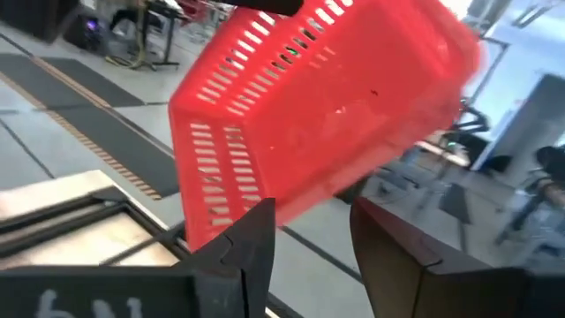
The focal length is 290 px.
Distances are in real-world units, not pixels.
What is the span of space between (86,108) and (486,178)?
18.412ft

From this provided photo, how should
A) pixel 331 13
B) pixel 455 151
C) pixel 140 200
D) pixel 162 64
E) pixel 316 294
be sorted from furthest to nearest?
pixel 162 64 > pixel 455 151 > pixel 140 200 > pixel 316 294 > pixel 331 13

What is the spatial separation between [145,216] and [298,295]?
4.225 ft

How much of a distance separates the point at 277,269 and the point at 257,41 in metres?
1.798

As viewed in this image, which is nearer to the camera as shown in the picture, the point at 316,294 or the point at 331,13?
the point at 331,13

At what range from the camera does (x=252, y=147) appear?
0.231 m

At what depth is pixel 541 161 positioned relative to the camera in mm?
3841

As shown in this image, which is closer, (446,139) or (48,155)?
(48,155)

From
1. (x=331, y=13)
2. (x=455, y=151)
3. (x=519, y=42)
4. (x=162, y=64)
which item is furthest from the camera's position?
(x=162, y=64)

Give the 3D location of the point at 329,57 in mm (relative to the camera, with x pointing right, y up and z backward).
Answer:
(28, 70, -196)

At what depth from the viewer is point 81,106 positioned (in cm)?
281.5

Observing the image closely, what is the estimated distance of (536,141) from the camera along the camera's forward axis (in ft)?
13.967

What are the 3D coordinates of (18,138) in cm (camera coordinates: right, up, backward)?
(-196.3, 15.8, -206.4)

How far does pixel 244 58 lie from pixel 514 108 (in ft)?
17.187

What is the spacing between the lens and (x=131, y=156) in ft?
7.793

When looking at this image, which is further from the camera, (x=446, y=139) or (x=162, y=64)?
(x=162, y=64)

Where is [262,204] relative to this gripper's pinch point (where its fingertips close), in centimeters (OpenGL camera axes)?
(-1.9, 0.4, 1.3)

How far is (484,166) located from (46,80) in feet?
19.916

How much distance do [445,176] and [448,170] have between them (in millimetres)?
72

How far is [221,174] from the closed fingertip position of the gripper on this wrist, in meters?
0.115

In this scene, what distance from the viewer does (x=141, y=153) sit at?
2466 millimetres

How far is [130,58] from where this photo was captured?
4320 millimetres

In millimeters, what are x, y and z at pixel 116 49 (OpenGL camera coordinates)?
(-2542, 1643, -4210)

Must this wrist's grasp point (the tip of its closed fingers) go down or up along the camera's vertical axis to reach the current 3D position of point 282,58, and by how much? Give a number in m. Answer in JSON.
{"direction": "up", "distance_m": 0.092}

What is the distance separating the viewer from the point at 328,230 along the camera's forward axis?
2389 mm

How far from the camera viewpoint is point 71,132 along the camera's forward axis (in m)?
2.358

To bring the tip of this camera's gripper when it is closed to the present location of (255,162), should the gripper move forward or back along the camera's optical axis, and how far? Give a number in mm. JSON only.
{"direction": "forward", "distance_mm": 116}
